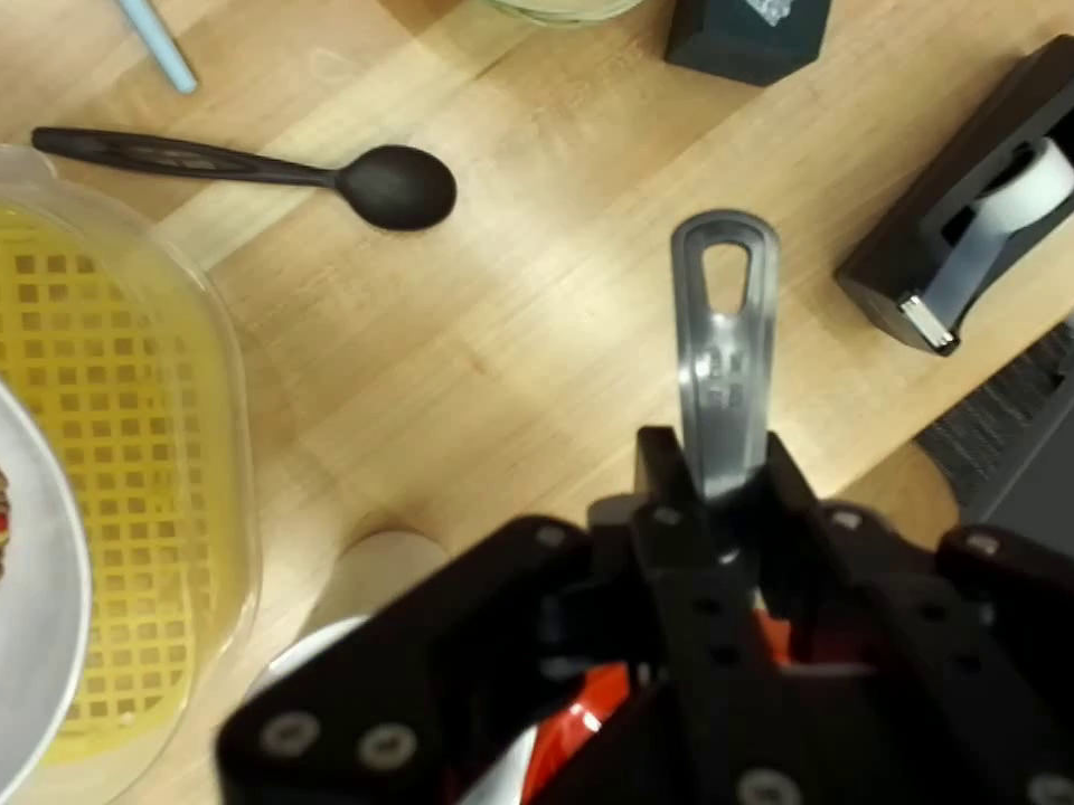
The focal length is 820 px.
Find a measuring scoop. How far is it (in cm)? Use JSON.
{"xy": [727, 347], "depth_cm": 14.7}
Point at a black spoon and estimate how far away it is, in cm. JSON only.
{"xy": [399, 189], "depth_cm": 33.2}
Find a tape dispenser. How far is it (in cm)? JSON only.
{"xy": [1009, 185], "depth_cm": 34.3}
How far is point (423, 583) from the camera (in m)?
0.109
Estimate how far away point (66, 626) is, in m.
0.229
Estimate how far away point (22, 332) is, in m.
0.308
